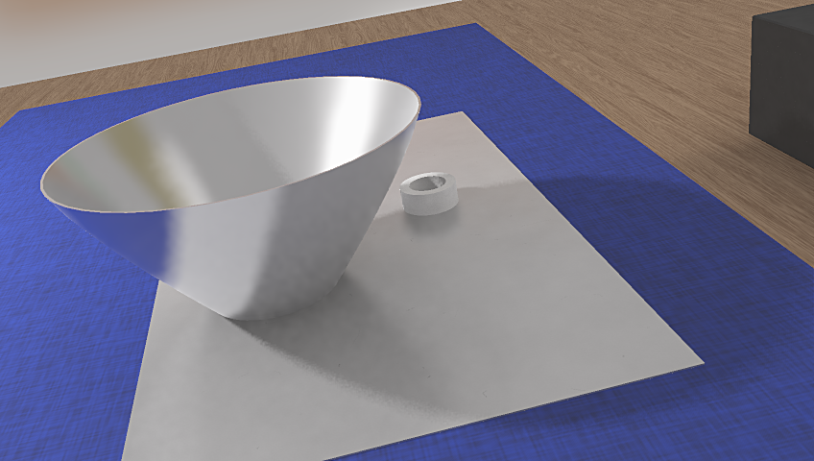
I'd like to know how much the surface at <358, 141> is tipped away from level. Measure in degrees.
57 degrees.
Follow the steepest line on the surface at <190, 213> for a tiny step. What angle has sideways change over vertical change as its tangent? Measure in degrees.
25 degrees.
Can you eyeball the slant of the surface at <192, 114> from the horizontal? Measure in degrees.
66 degrees.
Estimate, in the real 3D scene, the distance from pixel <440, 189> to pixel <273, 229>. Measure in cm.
23.3 cm.
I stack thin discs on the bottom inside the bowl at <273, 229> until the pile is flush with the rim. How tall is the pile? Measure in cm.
11.5 cm.
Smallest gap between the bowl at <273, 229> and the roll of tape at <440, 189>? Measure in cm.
6.1 cm.
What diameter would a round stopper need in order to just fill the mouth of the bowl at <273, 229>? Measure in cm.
25.4 cm.
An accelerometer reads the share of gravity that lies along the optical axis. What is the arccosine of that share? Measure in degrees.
65 degrees.
